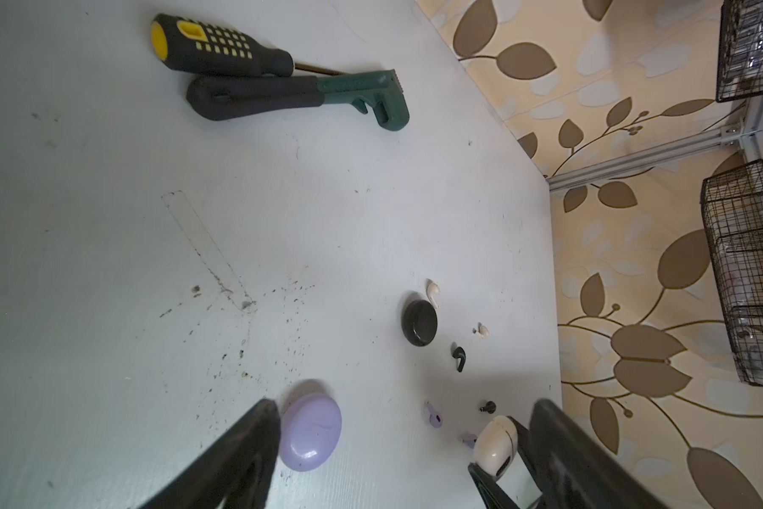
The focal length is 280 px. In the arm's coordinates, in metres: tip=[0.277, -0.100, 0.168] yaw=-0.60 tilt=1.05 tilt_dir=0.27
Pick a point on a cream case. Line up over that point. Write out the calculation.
Cream case: pixel (495, 444)
Going straight down, the gripper lands at: (231, 376)
Gap right in the picture ≈ 0.167 m
Gap up in the picture ≈ -0.057 m
Picture right, in the arm's axes = (cos(yaw), sin(yaw)) = (cos(-0.60), sin(-0.60)) = (0.825, -0.565)
Picture up, in the arm's axes = (-sin(yaw), cos(yaw)) = (0.565, 0.825)
Move = gap right · picture right + gap up · picture up = 0.167 · (0.825, -0.565) + (-0.057) · (0.565, 0.825) = (0.106, -0.141) m
Target = tip + move = (0.277, -0.100) + (0.106, -0.141) = (0.383, -0.241) m
Distance to move = √(0.106² + (-0.141)²) = 0.176 m
Lined up already (within 0.02 m)? 0.176 ≥ 0.02, so no
